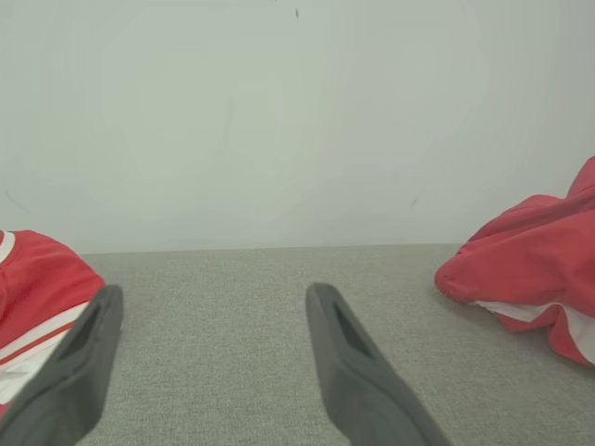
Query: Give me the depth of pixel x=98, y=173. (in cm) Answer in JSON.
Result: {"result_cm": 61.9}
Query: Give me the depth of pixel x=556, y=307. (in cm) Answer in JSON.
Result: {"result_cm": 33.7}
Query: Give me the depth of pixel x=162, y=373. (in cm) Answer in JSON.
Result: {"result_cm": 29.5}
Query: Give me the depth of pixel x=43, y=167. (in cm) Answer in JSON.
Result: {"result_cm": 60.2}
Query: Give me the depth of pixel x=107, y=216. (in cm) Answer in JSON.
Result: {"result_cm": 64.1}
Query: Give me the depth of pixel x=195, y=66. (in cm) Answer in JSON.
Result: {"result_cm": 60.2}
